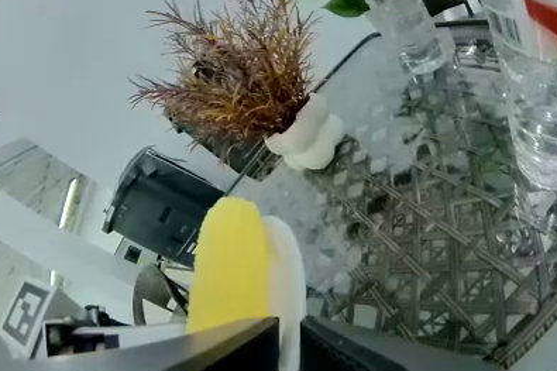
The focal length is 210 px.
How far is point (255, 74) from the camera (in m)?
0.20
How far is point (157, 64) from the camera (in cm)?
117.6
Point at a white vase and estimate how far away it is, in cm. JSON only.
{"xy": [309, 144], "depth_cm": 27.3}
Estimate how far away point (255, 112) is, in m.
0.23
